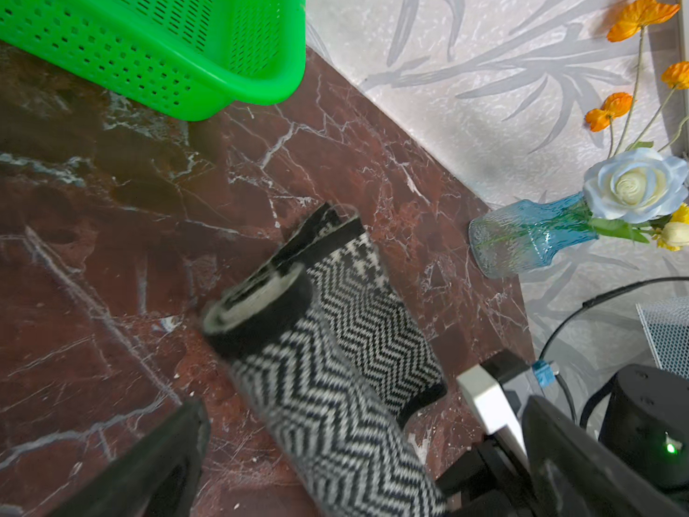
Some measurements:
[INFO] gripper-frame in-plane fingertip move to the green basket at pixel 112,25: left by 12.3 cm, up by 10.5 cm
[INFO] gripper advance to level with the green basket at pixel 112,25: 11.7 cm
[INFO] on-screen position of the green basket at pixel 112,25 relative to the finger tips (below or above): above
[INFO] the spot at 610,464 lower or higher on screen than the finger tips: lower
